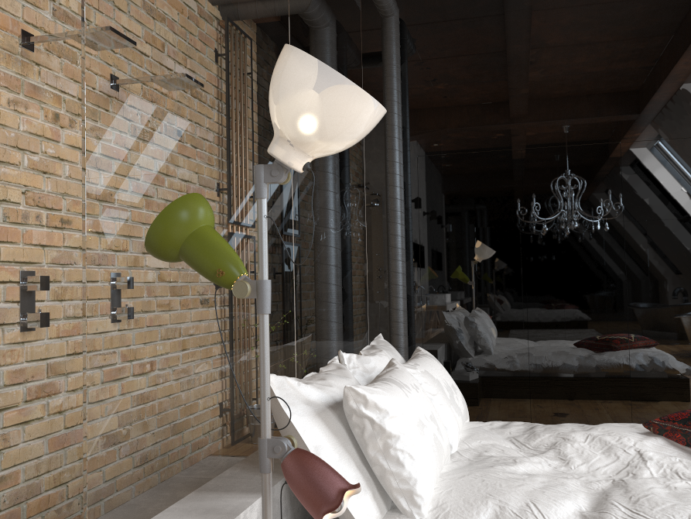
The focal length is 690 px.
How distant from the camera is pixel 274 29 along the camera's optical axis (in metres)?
2.70

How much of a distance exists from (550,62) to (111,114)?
3966 mm

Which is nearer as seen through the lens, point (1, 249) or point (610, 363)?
point (1, 249)

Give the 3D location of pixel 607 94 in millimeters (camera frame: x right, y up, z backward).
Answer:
(1816, 1148, -4747)

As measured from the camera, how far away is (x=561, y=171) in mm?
4803

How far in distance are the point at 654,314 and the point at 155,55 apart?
3.94 metres

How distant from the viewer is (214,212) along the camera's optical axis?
6.93ft

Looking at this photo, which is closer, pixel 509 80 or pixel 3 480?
pixel 3 480

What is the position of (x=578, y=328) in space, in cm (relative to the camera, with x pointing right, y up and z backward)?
(161, -48, -475)

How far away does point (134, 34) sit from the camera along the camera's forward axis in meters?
1.69

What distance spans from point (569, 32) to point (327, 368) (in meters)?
3.45

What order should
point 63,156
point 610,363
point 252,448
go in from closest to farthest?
point 252,448 → point 63,156 → point 610,363

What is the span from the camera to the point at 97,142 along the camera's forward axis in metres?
1.53

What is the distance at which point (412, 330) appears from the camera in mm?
5027

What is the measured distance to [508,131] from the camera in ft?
16.1

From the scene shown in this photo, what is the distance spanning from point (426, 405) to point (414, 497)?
1.50ft

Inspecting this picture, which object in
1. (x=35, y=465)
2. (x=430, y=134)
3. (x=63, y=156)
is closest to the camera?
(x=35, y=465)

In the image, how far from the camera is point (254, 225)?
243 centimetres

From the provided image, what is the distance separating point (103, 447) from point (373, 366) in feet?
4.85

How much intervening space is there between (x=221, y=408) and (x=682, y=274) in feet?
11.9

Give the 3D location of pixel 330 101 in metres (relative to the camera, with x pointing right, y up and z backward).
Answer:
(-0.03, 0.32, -1.38)

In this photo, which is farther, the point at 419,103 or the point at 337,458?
the point at 419,103

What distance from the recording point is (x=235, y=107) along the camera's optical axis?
2.30 metres
